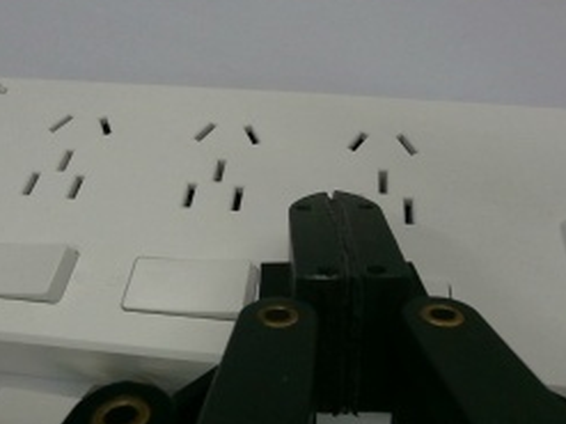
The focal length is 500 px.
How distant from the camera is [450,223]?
123 millimetres

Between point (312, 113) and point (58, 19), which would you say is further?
point (58, 19)

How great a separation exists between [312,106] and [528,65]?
0.339 ft

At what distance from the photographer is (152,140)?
14.2 cm

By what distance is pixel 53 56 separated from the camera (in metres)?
0.207

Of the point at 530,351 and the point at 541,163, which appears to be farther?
the point at 541,163

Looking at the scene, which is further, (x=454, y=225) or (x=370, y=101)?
(x=370, y=101)

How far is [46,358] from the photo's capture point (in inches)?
4.53

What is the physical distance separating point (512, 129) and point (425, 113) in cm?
2.5

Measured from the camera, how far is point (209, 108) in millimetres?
150

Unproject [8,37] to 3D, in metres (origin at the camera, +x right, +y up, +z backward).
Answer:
(-0.120, 0.076, -0.216)

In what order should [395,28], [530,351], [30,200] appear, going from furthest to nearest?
[395,28] → [30,200] → [530,351]

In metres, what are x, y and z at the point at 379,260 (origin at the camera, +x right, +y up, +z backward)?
(0.015, -0.008, -0.079)

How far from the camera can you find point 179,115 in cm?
14.8

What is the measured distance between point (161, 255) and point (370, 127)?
6.9 centimetres

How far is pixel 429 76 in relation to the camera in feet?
0.632

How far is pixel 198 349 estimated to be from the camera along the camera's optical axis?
0.106 metres

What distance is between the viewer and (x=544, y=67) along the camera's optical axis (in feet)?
0.637

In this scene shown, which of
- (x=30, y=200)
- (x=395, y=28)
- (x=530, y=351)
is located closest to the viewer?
(x=530, y=351)

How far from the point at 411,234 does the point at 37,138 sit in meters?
0.109

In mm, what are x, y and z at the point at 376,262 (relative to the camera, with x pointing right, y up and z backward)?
(15, -8, -79)

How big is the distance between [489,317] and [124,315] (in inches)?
3.15
